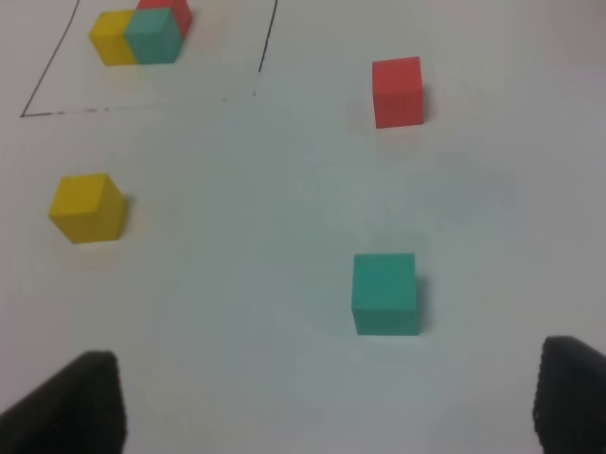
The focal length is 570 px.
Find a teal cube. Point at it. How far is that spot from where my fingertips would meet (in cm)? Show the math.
Where the fingertips would meet: at (322, 376), depth ≈ 12.0 cm
Teal cube: at (384, 294), depth ≈ 36.3 cm
Ahead = object depth - fingertip depth = 36.3 - 12.0 = 24.3 cm
Right of the fingertips ≈ 4.9 cm
Down from the fingertips ≈ 1.0 cm
Straight-line distance = √(ahead² + right² + down²) = √(24.3² + 4.9² + 1.0²) = 24.8 cm
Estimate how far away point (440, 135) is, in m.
0.482
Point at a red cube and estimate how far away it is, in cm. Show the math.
Location: (397, 91)
Opposite edges: (394, 58), (401, 126)
Span in pixels = √((401 - 394)² + (126 - 58)²) = 68 px
Real span ≈ 5.6 cm
Depth = focal length × real span / span in pixels = 570 × 5.6 / 68 = 46.9 cm
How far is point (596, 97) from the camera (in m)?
0.476
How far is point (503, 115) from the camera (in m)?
0.482
